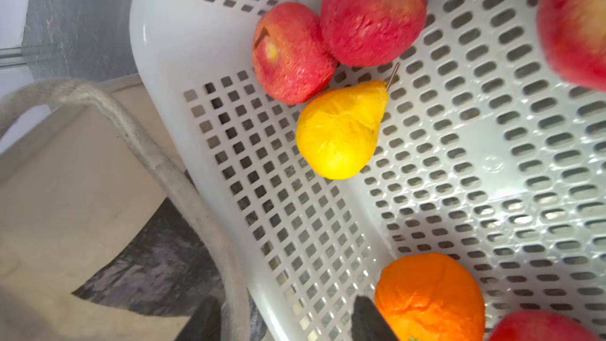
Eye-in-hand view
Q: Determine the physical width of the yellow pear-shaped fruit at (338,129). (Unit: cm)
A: 5 centimeters
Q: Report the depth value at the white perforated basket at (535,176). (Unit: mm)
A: 163 millimeters
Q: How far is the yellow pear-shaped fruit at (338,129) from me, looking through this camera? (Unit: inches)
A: 7 inches
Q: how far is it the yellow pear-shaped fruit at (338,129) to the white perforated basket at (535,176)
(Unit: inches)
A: 4 inches
